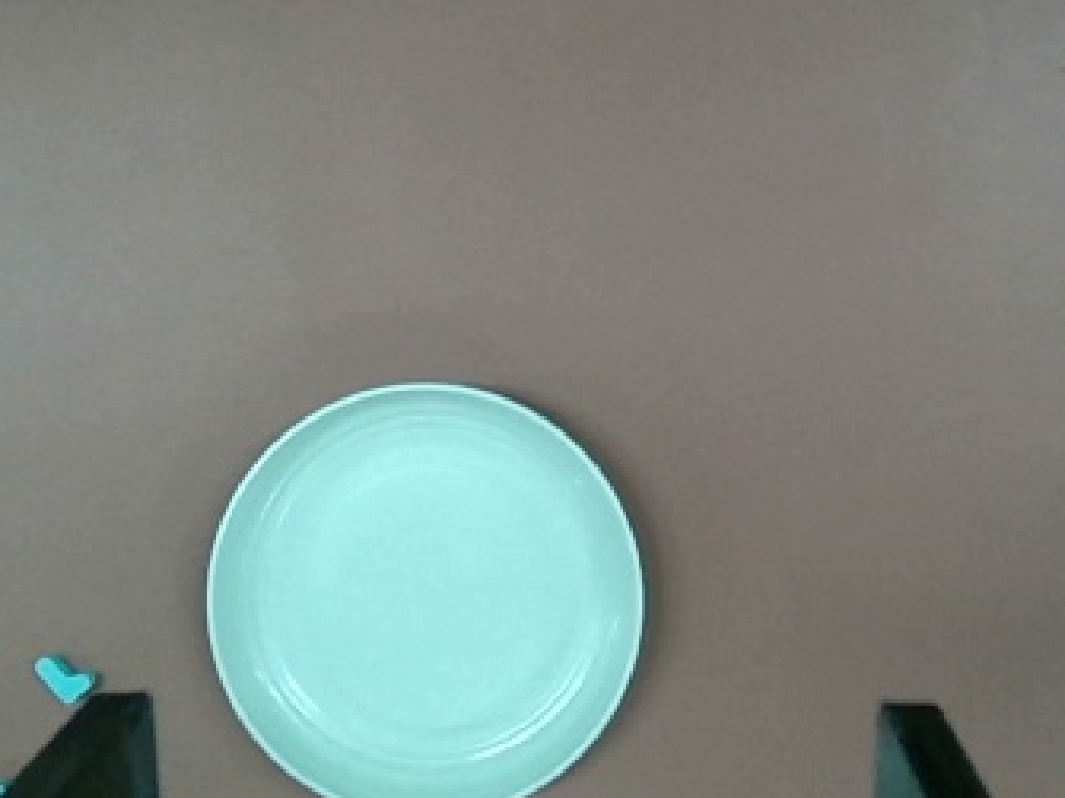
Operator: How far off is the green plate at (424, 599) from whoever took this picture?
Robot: 57.9 cm.
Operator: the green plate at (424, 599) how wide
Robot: 20.0 cm.
